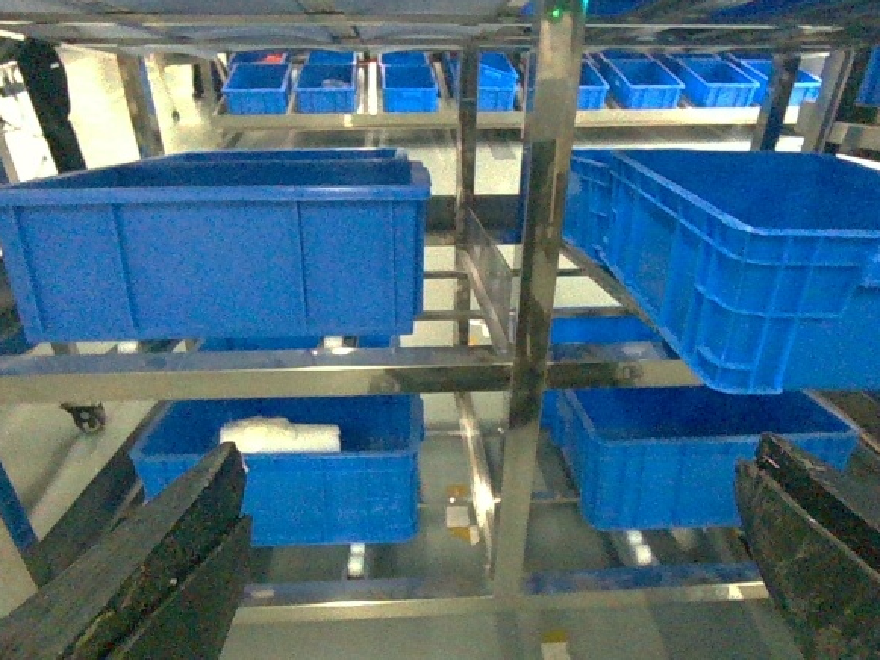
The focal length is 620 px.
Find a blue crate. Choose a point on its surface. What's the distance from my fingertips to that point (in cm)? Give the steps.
Where the fingertips would meet: pixel (499, 451), depth ~ 10.0 cm
Blue crate: pixel (161, 247), depth ~ 64.8 cm
Forward = object depth - fingertip depth = 64.8 - 10.0 = 54.8 cm
Right of the fingertips ~ -31.0 cm
Down from the fingertips ~ -9.3 cm
Distance = sqrt(forward**2 + right**2 + down**2) = sqrt(54.8**2 + (-31.0)**2 + (-9.3)**2) = 63.6 cm
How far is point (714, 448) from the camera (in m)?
0.931
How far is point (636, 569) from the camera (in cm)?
92.1
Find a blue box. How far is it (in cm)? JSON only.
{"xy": [356, 494], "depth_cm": 92.0}
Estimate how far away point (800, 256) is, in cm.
51.8
